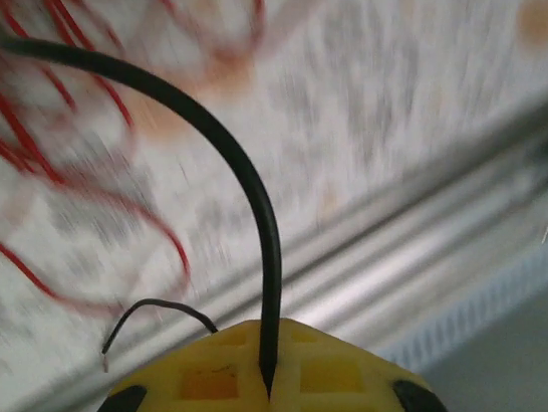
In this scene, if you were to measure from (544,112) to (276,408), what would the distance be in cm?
32.4

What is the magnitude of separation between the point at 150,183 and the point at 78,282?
7.1cm

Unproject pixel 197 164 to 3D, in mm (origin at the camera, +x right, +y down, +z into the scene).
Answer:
(-45, -24, 225)

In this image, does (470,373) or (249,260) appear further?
(470,373)

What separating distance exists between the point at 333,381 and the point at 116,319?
19.4 centimetres

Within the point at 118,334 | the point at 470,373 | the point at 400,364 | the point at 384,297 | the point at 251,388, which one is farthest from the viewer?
the point at 470,373

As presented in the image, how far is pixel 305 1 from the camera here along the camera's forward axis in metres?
0.221

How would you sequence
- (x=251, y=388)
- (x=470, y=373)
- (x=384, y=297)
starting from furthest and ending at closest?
1. (x=470, y=373)
2. (x=384, y=297)
3. (x=251, y=388)

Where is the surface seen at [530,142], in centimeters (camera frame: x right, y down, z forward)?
(19.2, -4.8, 29.5)

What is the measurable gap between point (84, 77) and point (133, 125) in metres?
0.033

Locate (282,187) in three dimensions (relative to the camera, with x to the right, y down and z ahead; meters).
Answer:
(0.005, -0.012, 0.244)

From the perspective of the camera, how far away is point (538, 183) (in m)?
0.307

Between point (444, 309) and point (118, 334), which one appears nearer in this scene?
point (118, 334)

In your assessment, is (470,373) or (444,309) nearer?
(444,309)

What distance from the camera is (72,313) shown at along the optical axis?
224 millimetres

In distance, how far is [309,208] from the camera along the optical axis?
0.254 m

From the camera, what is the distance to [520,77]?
0.914 ft

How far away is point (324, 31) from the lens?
22.8 cm

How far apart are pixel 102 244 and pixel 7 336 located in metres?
0.074

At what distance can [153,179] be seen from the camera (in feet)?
0.720

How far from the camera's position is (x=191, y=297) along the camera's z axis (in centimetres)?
24.4

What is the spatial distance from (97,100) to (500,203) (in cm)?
28.7

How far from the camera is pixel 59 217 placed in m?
0.209
